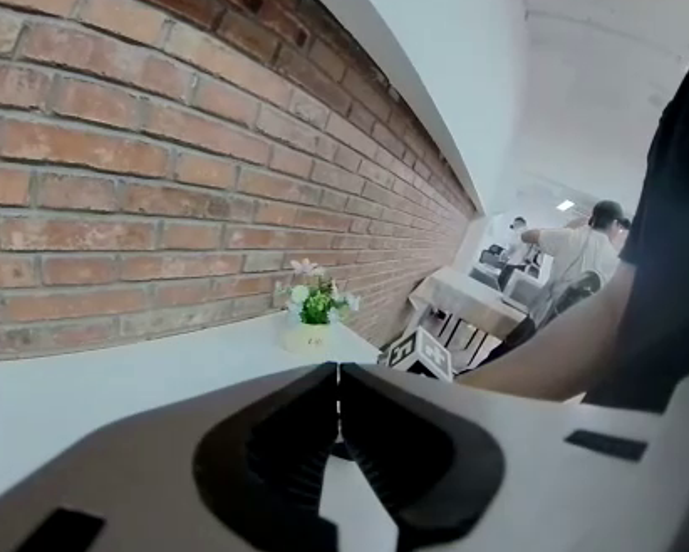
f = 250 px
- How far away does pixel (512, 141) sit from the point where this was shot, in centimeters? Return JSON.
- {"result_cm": 239.8}
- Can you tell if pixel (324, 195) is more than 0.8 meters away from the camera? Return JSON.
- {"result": false}
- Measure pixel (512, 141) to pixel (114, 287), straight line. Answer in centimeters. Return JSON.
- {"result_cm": 347.3}
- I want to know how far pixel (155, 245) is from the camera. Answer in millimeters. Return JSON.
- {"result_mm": 355}
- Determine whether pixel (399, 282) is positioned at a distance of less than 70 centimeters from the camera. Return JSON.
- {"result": false}
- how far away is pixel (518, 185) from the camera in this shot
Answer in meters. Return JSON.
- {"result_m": 2.580}
